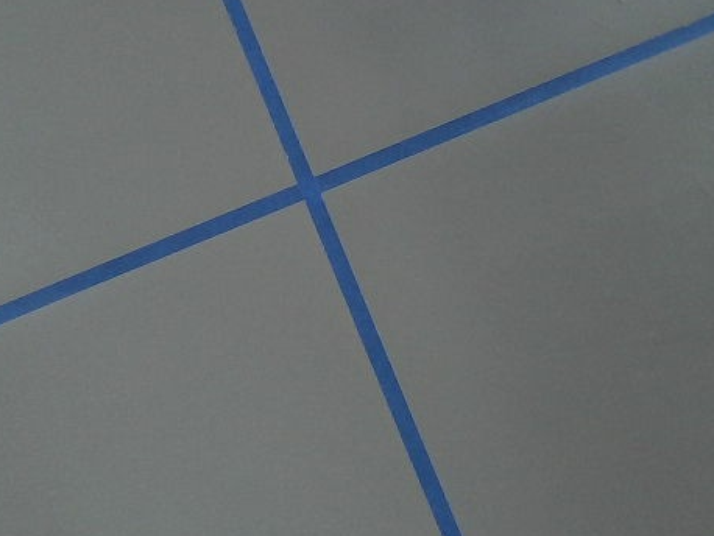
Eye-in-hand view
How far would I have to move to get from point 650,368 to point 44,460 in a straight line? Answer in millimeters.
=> approx. 339mm
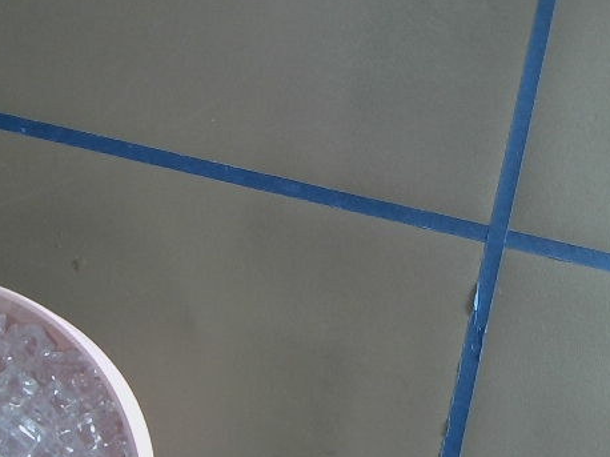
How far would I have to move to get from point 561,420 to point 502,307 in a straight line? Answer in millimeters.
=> approx. 68mm
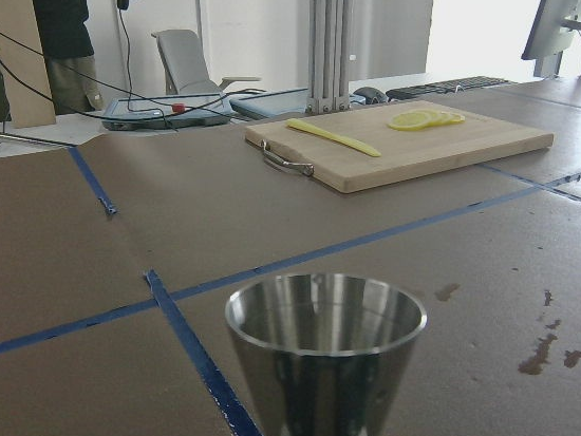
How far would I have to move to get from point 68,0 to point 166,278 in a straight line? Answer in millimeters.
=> approx. 1410mm
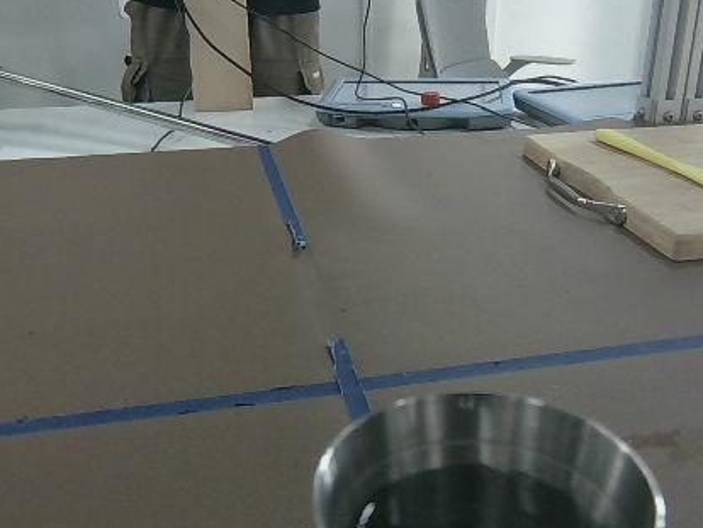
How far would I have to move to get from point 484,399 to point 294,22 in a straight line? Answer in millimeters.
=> approx. 1596mm
